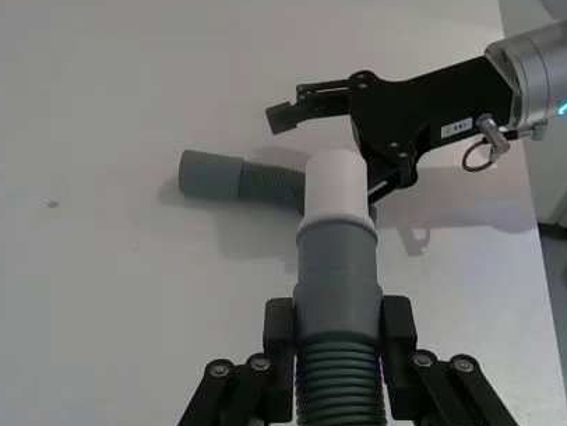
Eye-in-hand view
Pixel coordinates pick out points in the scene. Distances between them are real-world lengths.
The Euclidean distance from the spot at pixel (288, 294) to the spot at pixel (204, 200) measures 9.1 centimeters.
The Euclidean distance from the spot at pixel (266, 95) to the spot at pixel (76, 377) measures 28.3 centimeters.
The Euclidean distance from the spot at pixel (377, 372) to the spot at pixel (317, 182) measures 6.8 centimeters.
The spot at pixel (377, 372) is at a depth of 15.4 centimeters.
